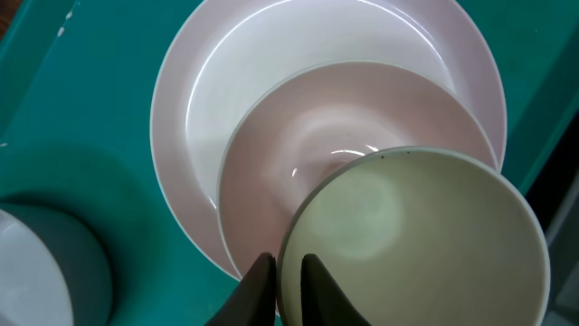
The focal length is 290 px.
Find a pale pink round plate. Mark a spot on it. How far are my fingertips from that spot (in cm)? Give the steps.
Where the fingertips would meet: pixel (286, 269), depth: about 9.5 cm
Pale pink round plate: pixel (356, 108), depth: about 16.0 cm
Forward = object depth - fingertip depth = 16.0 - 9.5 = 6.5 cm
Right of the fingertips: about 3.8 cm
Down from the fingertips: about -6.4 cm
Straight-line distance = sqrt(forward^2 + right^2 + down^2) = sqrt(6.5^2 + 3.8^2 + (-6.4)^2) = 9.9 cm
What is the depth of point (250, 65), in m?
0.171
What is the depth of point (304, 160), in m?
0.167
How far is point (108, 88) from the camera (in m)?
0.185
